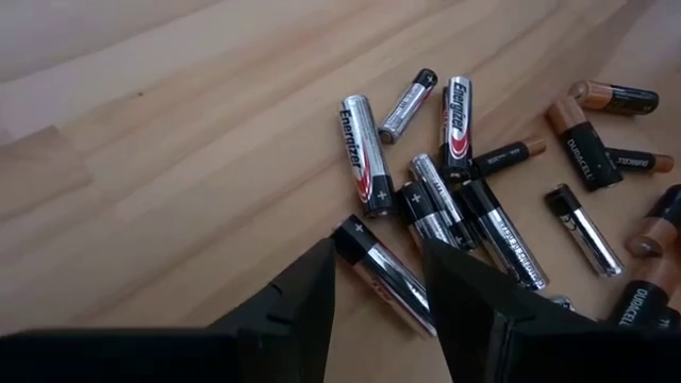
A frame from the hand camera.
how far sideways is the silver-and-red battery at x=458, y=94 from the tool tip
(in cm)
4.2 cm to the right
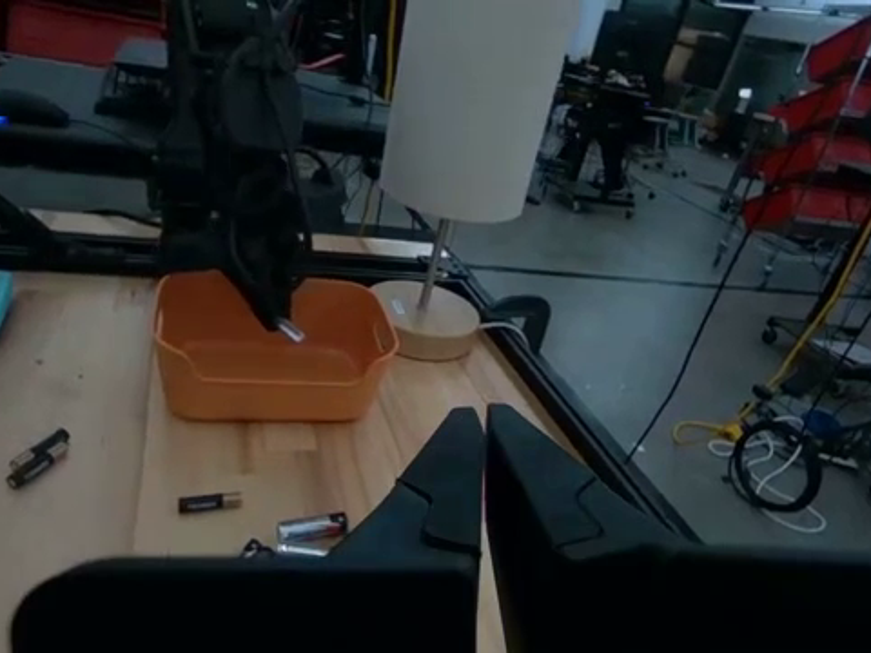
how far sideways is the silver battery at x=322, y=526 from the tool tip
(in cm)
7.3 cm to the left
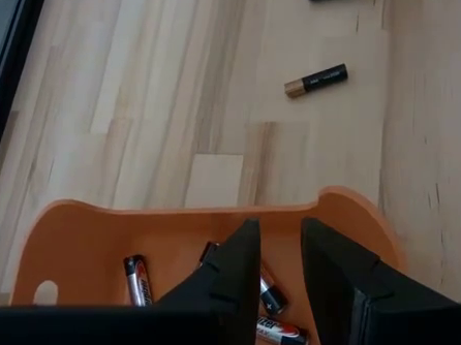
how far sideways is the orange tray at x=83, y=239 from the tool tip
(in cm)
11.5 cm to the left
